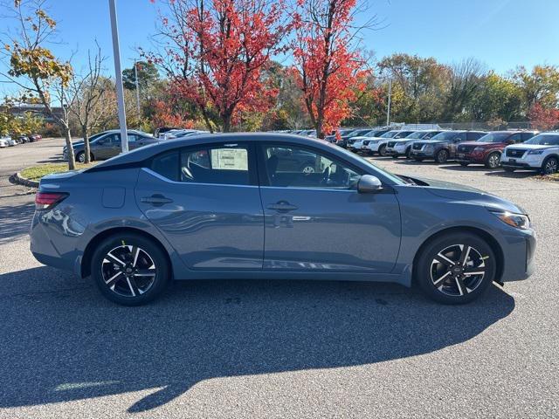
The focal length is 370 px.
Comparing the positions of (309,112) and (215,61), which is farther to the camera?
(309,112)

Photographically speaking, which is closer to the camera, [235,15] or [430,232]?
[430,232]

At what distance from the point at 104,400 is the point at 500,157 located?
1704cm

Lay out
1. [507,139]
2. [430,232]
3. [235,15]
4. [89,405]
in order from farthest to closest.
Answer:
[507,139] → [235,15] → [430,232] → [89,405]

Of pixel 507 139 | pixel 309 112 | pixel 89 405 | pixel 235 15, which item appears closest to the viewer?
pixel 89 405

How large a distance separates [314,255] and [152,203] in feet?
5.27

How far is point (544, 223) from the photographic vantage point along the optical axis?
6824mm

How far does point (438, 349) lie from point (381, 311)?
2.26 feet

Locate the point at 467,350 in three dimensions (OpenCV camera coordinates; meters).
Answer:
(1.50, 1.13, 2.99)

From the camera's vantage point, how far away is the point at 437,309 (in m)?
3.62

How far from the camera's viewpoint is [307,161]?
3.67m

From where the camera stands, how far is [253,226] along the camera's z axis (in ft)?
11.5

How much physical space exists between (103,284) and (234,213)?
1479 mm

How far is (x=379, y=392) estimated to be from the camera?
8.28 ft

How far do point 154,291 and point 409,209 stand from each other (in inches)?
101

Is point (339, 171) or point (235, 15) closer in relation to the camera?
point (339, 171)

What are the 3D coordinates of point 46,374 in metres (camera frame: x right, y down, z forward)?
(-1.67, 1.19, 2.69)

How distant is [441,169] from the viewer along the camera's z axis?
16.8m

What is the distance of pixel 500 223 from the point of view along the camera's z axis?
3.54m

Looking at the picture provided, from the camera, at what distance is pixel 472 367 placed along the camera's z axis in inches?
110

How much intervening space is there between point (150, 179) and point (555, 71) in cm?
5936

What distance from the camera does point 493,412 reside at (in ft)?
7.67

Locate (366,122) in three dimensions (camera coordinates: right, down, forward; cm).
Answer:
(1189, -1189, 5119)
